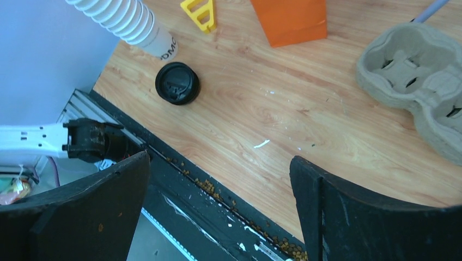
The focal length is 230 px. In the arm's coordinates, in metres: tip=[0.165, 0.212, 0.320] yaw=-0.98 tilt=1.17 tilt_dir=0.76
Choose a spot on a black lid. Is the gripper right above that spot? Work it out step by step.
Black lid: pixel (177, 80)
Going straight down, the gripper lands at: (293, 179)
Offset right in the picture ≈ -0.232 m
Offset up in the picture ≈ 0.223 m
Picture right, in the arm's axes = (cos(yaw), sin(yaw)) = (cos(-0.98), sin(-0.98)) = (0.557, -0.830)
Picture up, in the arm's axes = (-sin(yaw), cos(yaw)) = (0.830, 0.557)
Move = offset right × picture right + offset up × picture up = -0.232 × (0.557, -0.830) + 0.223 × (0.830, 0.557) = (0.056, 0.317) m
Goal = tip + move = (0.165, 0.212) + (0.056, 0.317) = (0.221, 0.529) m
Length of the move = √(0.056² + 0.317²) = 0.322 m
Lined up (within 0.02 m)? 0.322 ≥ 0.02, so no
